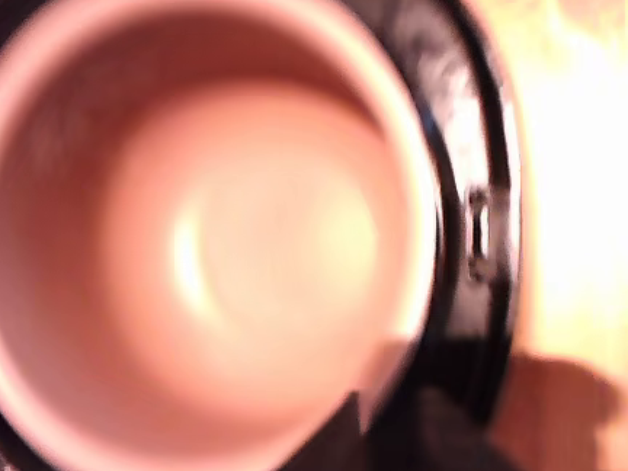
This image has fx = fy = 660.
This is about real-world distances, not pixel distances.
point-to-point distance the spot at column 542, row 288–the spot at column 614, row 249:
24 mm.
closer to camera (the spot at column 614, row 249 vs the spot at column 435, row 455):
The spot at column 435, row 455.
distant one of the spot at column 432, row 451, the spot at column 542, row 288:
The spot at column 542, row 288.
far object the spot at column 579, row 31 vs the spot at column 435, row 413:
The spot at column 579, row 31.
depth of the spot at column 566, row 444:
194 mm.
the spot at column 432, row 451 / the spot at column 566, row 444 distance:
111 mm.
